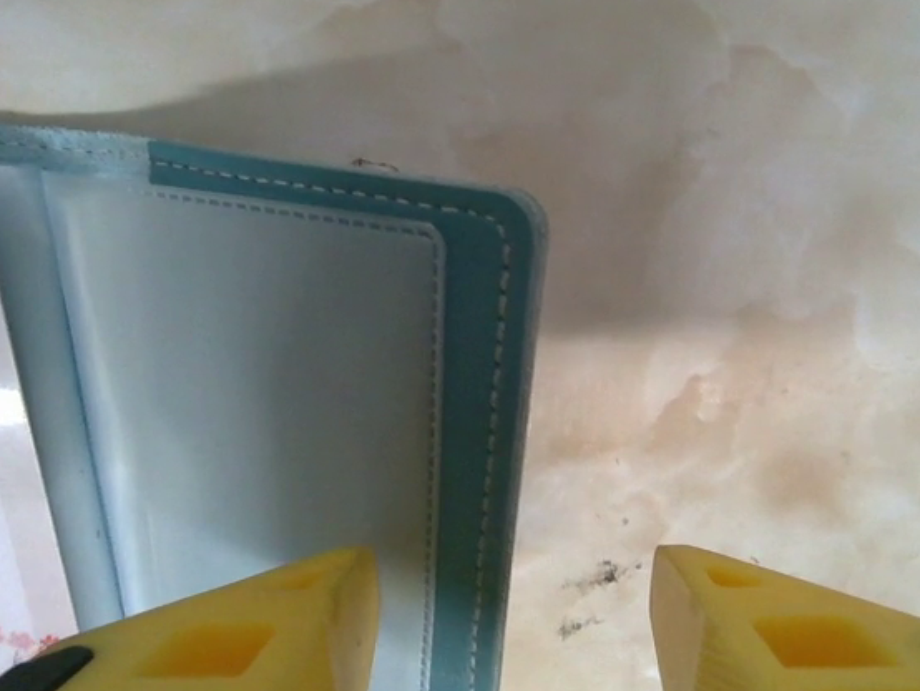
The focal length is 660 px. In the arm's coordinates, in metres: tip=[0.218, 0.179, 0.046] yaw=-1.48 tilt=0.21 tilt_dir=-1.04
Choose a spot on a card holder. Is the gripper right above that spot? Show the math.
Card holder: pixel (273, 356)
Going straight down, the gripper lands at: (514, 572)
Offset right in the picture: about -0.032 m
Offset up in the picture: about 0.029 m
Picture right, in the arm's axes = (cos(yaw), sin(yaw)) = (cos(-1.48), sin(-1.48)) = (0.091, -0.996)
Picture up, in the arm's axes = (-sin(yaw), cos(yaw)) = (0.996, 0.091)
Move = offset right * picture right + offset up * picture up = -0.032 * (0.091, -0.996) + 0.029 * (0.996, 0.091) = (0.026, 0.035) m
New position = tip + move = (0.218, 0.179) + (0.026, 0.035) = (0.244, 0.214) m
Length of the move = sqrt(0.026^2 + 0.035^2) = 0.044 m
Lined up (within 0.02 m)? 0.044 >= 0.02, so no
